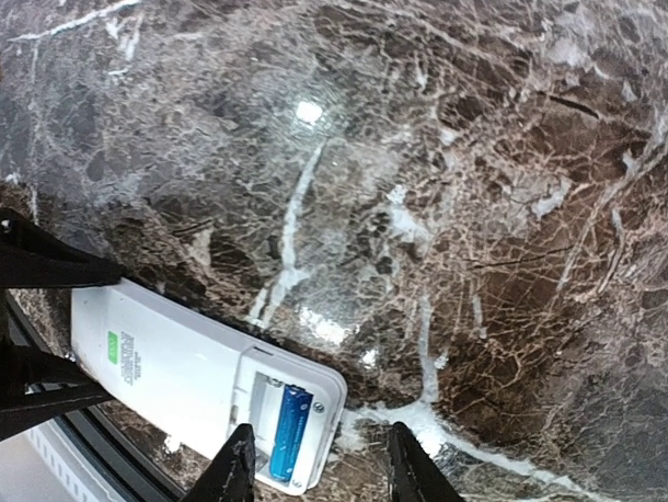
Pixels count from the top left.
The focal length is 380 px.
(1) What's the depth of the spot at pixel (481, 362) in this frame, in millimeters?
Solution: 110 mm
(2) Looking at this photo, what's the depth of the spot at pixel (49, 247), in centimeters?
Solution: 13.9 cm
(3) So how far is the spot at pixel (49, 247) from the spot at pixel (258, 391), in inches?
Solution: 4.6 in
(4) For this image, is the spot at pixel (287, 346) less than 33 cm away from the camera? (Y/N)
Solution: Y
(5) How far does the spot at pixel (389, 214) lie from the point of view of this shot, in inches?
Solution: 4.6 in
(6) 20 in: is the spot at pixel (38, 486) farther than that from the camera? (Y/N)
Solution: N
